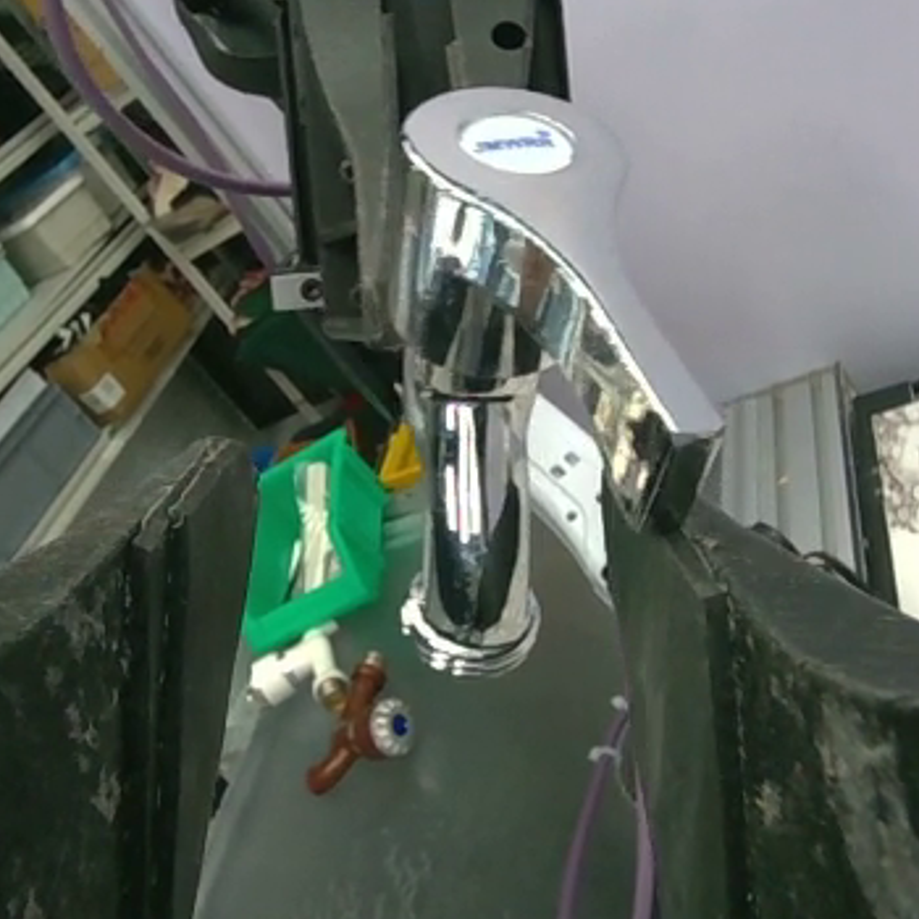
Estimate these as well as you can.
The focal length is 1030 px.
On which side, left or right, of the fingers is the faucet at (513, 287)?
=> Right.
